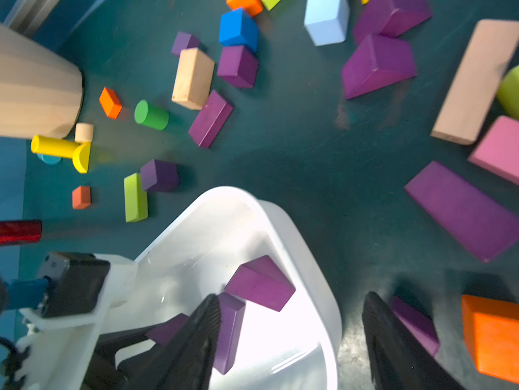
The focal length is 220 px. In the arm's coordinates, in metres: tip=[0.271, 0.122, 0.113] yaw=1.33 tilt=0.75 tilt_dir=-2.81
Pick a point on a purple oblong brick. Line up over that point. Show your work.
Purple oblong brick: at (486, 228)
Going straight down, the gripper lands at: (341, 266)
Offset right in the image ≈ 0.092 m
Offset up in the image ≈ 0.033 m
Image right, in the arm's axes = (cos(yaw), sin(yaw)) = (cos(1.33), sin(1.33)) = (0.238, 0.971)
Image up, in the arm's axes = (-sin(yaw), cos(yaw)) = (-0.971, 0.238)
Move = offset right · image right + offset up · image up = 0.092 · (0.238, 0.971) + 0.033 · (-0.971, 0.238) = (-0.010, 0.097) m
Goal = tip + move = (0.271, 0.122) + (-0.010, 0.097) = (0.261, 0.219) m
Length of the move = √((-0.010)² + 0.097²) = 0.098 m
Lined up already (within 0.02 m)? 0.098 ≥ 0.02, so no
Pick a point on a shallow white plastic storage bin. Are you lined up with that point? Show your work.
Shallow white plastic storage bin: at (231, 228)
Going straight down, the gripper lands at: (341, 266)
Offset right in the image ≈ -0.115 m
Offset up in the image ≈ 0.028 m
Image right, in the arm's axes = (cos(yaw), sin(yaw)) = (cos(1.33), sin(1.33)) = (0.238, 0.971)
Image up, in the arm's axes = (-sin(yaw), cos(yaw)) = (-0.971, 0.238)
Move = offset right · image right + offset up · image up = -0.115 · (0.238, 0.971) + 0.028 · (-0.971, 0.238) = (-0.055, -0.105) m
Goal = tip + move = (0.271, 0.122) + (-0.055, -0.105) = (0.216, 0.017) m
Length of the move = √((-0.055)² + (-0.105)²) = 0.119 m
Lined up (within 0.02 m)? 0.119 ≥ 0.02, so no
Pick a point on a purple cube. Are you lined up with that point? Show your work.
Purple cube: at (237, 69)
Going straight down, the gripper lands at: (341, 266)
Offset right in the image ≈ -0.094 m
Offset up in the image ≈ 0.179 m
Image right, in the arm's axes = (cos(yaw), sin(yaw)) = (cos(1.33), sin(1.33)) = (0.238, 0.971)
Image up, in the arm's axes = (-sin(yaw), cos(yaw)) = (-0.971, 0.238)
Move = offset right · image right + offset up · image up = -0.094 · (0.238, 0.971) + 0.179 · (-0.971, 0.238) = (-0.196, -0.049) m
Goal = tip + move = (0.271, 0.122) + (-0.196, -0.049) = (0.075, 0.073) m
Length of the move = √((-0.196)² + (-0.049)²) = 0.202 m
Lined up (within 0.02 m)? 0.202 ≥ 0.02, so no
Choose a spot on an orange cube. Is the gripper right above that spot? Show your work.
Orange cube: at (110, 102)
Going straight down, the gripper lands at: (341, 266)
Offset right in the image ≈ -0.376 m
Offset up in the image ≈ 0.216 m
Image right, in the arm's axes = (cos(yaw), sin(yaw)) = (cos(1.33), sin(1.33)) = (0.238, 0.971)
Image up, in the arm's axes = (-sin(yaw), cos(yaw)) = (-0.971, 0.238)
Move = offset right · image right + offset up · image up = -0.376 · (0.238, 0.971) + 0.216 · (-0.971, 0.238) = (-0.299, -0.314) m
Goal = tip + move = (0.271, 0.122) + (-0.299, -0.314) = (-0.028, -0.192) m
Length of the move = √((-0.299)² + (-0.314)²) = 0.434 m
Lined up (within 0.02 m)? 0.434 ≥ 0.02, so no
